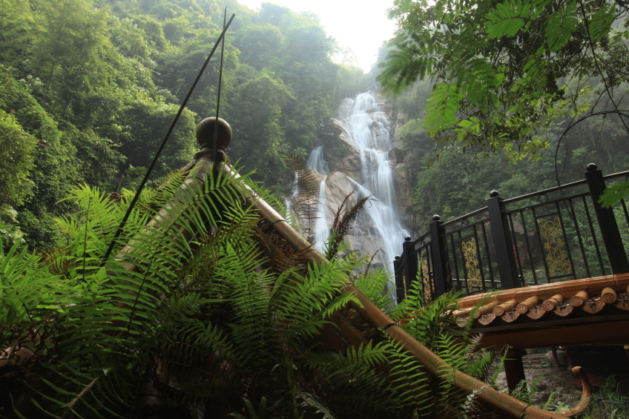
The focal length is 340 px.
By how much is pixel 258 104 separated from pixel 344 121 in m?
7.74

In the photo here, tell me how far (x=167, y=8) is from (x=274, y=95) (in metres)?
13.2

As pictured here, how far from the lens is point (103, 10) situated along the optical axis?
13551 mm

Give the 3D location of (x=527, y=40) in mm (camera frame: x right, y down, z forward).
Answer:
(1811, -1442, 2808)

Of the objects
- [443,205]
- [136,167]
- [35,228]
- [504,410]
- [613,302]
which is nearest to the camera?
[504,410]

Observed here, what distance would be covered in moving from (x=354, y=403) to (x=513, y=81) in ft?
13.1

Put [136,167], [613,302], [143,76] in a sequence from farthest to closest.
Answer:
[143,76] → [136,167] → [613,302]

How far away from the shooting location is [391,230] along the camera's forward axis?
1854 centimetres

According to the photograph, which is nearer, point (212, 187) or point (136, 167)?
point (212, 187)

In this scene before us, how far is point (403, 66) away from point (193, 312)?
1101mm

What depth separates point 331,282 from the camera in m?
0.70

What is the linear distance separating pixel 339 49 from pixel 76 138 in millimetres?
21106

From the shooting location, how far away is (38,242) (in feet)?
26.6

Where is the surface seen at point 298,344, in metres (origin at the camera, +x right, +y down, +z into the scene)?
(-0.04, 0.32, 0.81)

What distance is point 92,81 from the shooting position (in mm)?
12604

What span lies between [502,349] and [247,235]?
0.76 m

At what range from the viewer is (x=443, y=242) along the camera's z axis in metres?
4.71

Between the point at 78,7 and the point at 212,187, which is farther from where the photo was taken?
the point at 78,7

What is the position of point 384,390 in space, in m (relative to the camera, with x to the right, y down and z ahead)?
(0.14, 0.36, 0.68)

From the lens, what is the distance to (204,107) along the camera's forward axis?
18367 millimetres

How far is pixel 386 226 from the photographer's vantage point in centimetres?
1854

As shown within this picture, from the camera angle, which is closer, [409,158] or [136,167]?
[136,167]

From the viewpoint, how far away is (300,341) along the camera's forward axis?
80 centimetres
